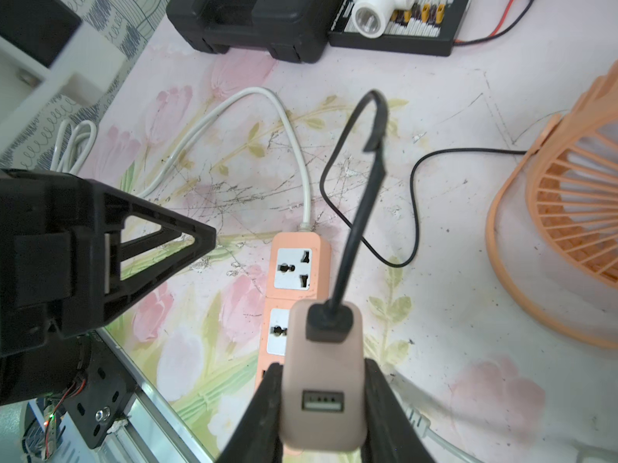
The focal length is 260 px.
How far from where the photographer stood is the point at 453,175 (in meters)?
0.230

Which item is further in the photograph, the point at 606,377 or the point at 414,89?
the point at 414,89

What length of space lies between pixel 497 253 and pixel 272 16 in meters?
0.313

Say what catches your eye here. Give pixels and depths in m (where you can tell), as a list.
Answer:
- small orange desk fan [594, 240]: 0.144 m
- black cable [365, 208]
- strip [297, 261]: 0.232 m
- beige USB adapter [323, 384]: 0.079 m

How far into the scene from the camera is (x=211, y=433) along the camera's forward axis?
0.834ft

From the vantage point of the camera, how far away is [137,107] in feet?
1.443

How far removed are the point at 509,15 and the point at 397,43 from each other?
10.7cm

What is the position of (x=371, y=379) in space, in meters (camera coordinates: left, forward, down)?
(-0.020, 0.081, 0.043)

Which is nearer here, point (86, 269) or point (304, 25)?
point (86, 269)

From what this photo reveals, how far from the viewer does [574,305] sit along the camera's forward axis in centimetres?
17.8

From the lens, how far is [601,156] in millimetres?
117

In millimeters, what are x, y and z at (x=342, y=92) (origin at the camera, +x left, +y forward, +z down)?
(-39, 298, -151)

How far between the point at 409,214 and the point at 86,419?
0.399 meters

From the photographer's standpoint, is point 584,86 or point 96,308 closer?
point 96,308

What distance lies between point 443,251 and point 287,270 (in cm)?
13.6

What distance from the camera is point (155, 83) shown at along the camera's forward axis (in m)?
0.439

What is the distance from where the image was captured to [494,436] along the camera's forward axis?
0.585 feet

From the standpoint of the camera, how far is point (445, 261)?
8.50 inches
